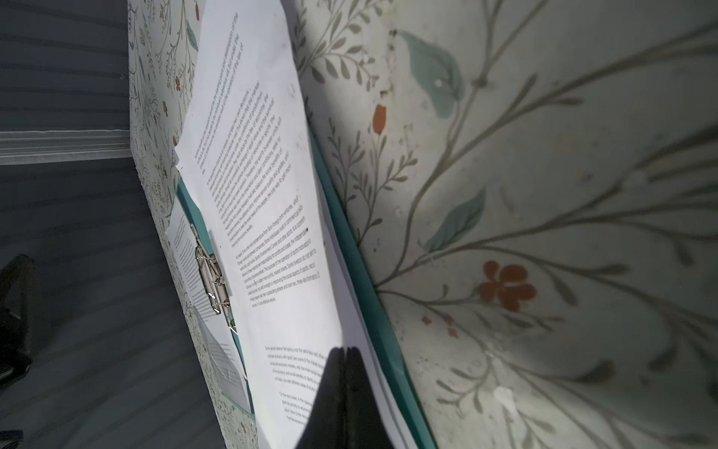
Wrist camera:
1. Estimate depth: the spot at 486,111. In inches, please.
2.8 inches
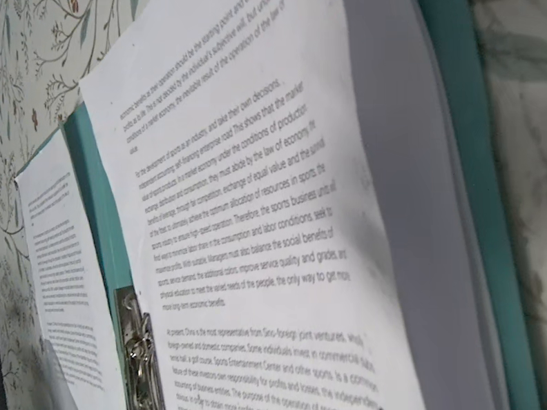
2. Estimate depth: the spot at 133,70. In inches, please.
9.2 inches
